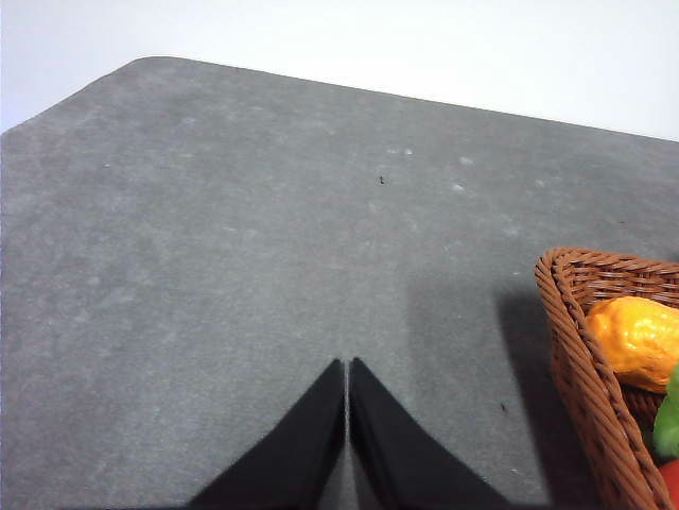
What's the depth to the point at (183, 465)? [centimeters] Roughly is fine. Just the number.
22
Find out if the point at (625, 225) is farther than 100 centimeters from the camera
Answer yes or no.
no
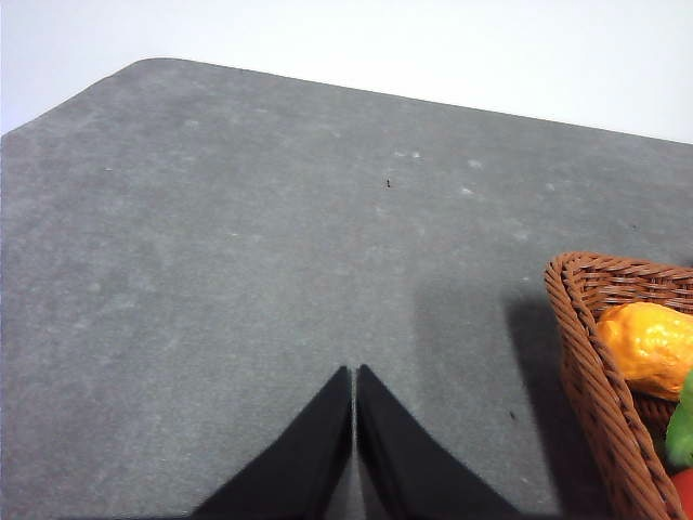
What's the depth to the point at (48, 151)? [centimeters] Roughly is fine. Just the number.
43
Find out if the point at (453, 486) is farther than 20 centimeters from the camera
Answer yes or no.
no
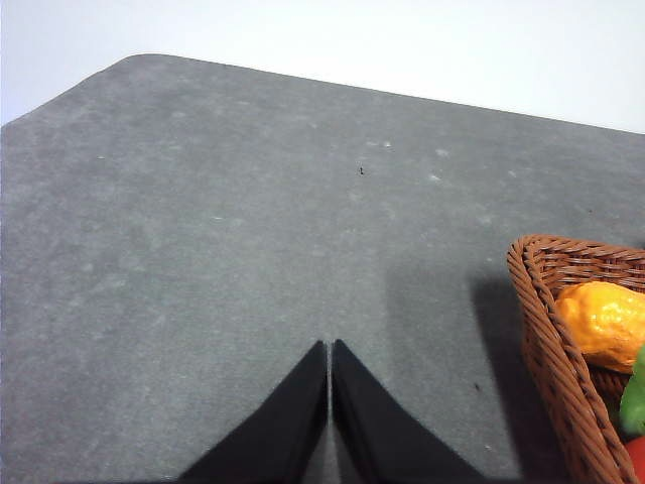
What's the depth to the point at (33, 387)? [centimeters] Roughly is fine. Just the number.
23
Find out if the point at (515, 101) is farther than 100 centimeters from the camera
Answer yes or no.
no
